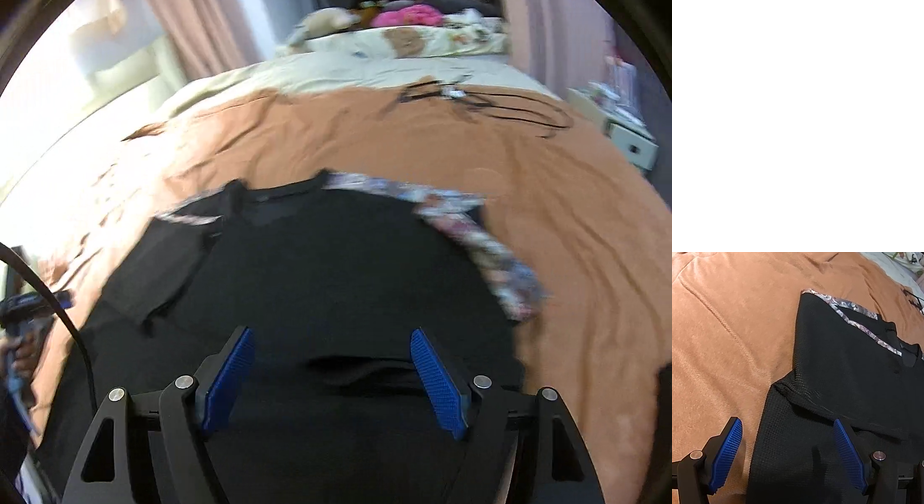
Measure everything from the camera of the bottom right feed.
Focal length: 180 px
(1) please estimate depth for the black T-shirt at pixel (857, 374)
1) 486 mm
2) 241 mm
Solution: 2) 241 mm
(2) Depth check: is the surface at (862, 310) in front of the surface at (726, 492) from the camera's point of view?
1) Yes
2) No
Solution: 2) No
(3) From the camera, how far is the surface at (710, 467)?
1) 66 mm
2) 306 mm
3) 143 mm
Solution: 1) 66 mm
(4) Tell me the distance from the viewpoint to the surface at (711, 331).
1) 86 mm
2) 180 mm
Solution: 2) 180 mm
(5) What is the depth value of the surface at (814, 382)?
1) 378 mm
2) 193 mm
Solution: 2) 193 mm
